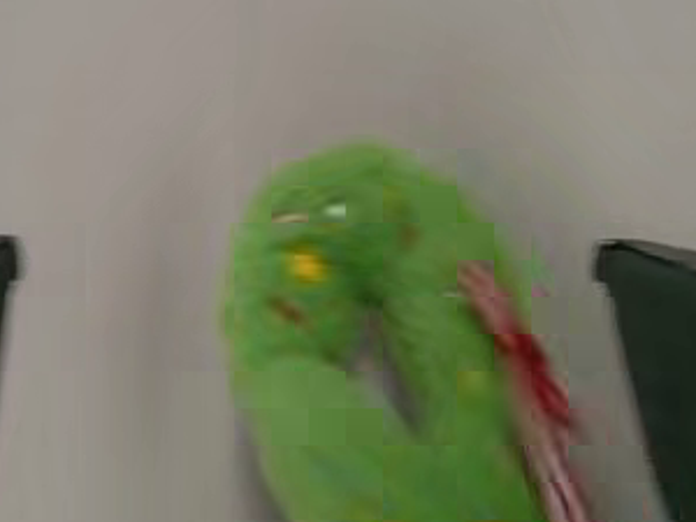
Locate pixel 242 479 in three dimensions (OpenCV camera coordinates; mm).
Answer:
(-19, 38, 164)

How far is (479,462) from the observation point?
5.13 inches

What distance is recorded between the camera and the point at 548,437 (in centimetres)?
13.3

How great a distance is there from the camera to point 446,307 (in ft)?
0.47

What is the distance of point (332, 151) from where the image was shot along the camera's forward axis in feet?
0.53

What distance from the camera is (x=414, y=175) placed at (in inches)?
6.10

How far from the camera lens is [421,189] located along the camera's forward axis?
6.02 inches

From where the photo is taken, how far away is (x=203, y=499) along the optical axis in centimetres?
16.5

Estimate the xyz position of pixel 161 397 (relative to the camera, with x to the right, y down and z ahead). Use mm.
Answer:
(-36, 26, 174)

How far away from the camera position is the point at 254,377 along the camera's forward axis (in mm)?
149

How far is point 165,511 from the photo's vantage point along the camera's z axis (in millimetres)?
167

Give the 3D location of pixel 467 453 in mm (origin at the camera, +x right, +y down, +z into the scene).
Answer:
(16, 26, 131)
